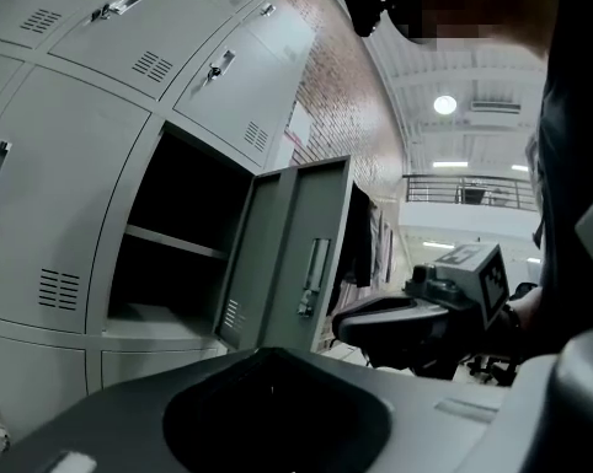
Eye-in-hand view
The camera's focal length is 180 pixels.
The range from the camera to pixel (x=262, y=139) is 0.479 metres.
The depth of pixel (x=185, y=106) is 0.309 metres.
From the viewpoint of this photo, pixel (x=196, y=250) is 0.389 metres away.
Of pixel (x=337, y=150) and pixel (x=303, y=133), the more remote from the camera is pixel (x=337, y=150).
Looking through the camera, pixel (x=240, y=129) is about 0.421 metres away.
